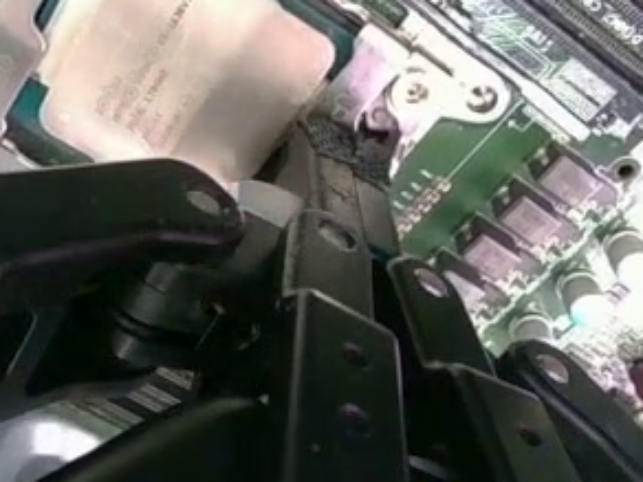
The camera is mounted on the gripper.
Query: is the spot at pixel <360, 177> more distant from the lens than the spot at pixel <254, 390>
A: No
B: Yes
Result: B
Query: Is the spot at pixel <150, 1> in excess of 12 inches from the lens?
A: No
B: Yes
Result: A
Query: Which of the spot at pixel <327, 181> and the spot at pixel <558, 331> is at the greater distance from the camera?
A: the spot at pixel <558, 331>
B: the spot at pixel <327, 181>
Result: A
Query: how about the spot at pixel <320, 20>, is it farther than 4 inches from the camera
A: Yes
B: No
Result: A
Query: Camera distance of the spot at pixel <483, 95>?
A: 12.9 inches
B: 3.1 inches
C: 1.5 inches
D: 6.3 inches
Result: D
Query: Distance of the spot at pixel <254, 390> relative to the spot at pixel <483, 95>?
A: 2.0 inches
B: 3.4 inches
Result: B
